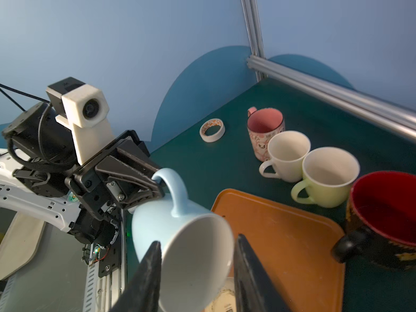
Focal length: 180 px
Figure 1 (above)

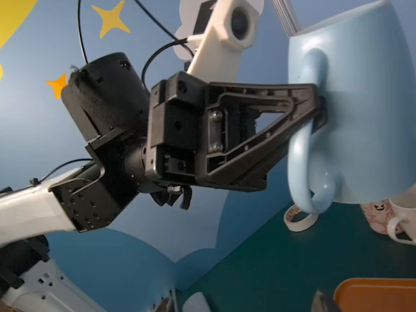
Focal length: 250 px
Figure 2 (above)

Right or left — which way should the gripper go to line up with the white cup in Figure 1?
Right
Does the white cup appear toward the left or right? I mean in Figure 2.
Right
